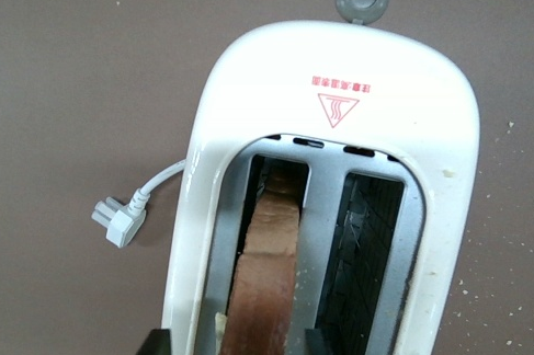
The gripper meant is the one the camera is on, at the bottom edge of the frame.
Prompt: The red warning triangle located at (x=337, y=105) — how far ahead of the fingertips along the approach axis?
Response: 1.8cm

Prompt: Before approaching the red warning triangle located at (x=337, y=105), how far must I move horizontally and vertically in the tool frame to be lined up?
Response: 4.0cm to the right / 9.6cm up

